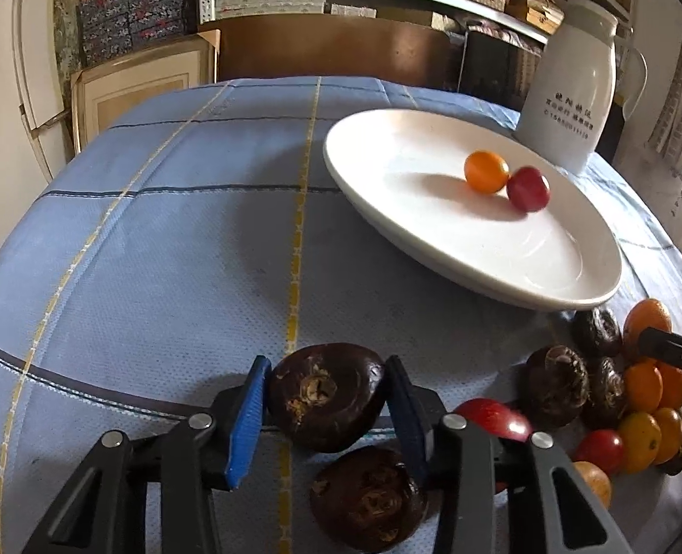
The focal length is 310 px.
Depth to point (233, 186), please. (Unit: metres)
0.217 m
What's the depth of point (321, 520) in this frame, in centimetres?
7.7 cm
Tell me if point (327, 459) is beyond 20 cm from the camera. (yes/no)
No
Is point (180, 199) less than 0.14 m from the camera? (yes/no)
No
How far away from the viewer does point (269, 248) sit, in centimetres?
17.7 cm
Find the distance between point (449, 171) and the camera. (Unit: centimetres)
25.5 cm
